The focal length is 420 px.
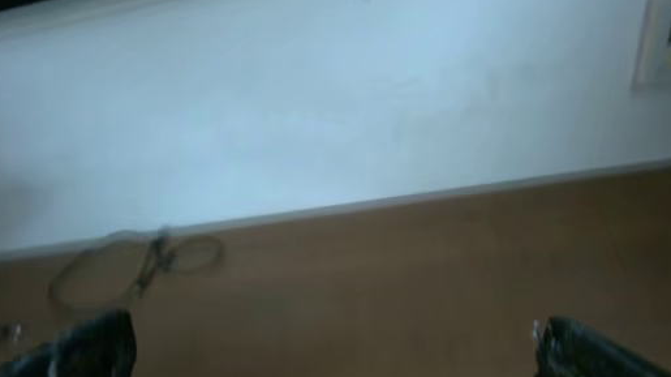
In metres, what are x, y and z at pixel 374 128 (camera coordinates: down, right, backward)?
(-0.091, 0.059, -0.637)

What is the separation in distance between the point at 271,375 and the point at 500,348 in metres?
0.255

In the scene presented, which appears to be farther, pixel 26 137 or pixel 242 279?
pixel 26 137

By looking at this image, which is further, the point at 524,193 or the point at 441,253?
the point at 524,193

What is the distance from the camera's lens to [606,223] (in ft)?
1.843

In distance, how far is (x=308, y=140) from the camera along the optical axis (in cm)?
65.5

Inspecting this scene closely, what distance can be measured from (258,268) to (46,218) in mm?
443

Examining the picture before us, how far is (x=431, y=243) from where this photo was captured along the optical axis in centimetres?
60.1

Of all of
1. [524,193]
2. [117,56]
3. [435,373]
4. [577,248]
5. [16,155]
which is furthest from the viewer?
[16,155]

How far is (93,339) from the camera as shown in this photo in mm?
80

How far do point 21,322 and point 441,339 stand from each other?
0.619 metres

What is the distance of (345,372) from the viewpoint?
1.533ft

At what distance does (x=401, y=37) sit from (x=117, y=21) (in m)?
0.381

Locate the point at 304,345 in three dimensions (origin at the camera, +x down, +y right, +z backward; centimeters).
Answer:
(18.6, -3.7, -50.8)

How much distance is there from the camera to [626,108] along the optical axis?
1.962 feet

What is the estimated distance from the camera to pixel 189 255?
69.4 centimetres

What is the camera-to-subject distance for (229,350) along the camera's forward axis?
1.720 feet

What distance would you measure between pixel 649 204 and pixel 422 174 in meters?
0.316

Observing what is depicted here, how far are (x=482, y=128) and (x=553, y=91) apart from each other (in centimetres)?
10.7

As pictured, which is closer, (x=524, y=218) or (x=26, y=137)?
(x=524, y=218)

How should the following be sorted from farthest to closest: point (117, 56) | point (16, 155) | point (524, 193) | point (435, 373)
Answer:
point (16, 155), point (524, 193), point (117, 56), point (435, 373)

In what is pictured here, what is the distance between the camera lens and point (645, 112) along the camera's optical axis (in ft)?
1.965

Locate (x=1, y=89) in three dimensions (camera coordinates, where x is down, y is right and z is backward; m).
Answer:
(-0.149, -0.500, -0.631)
